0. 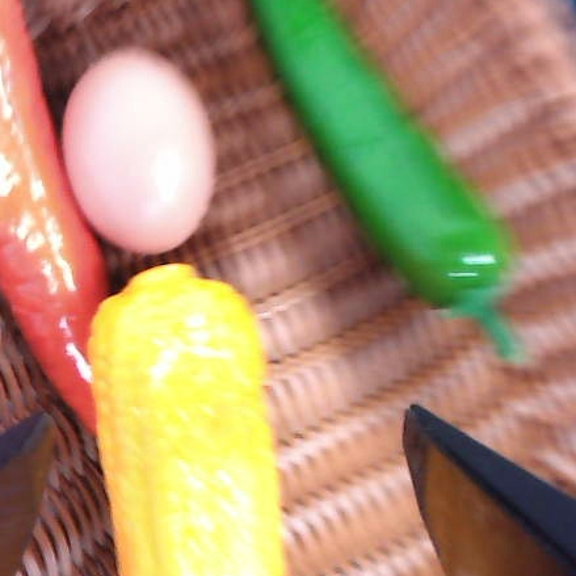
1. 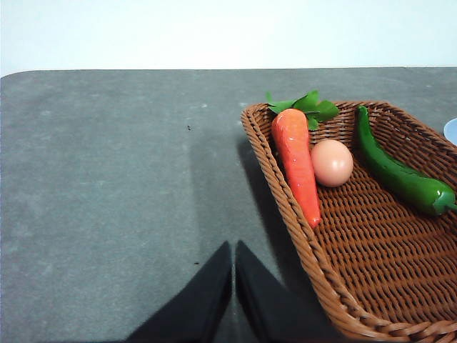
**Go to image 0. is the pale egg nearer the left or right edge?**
left

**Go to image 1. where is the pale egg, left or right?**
right

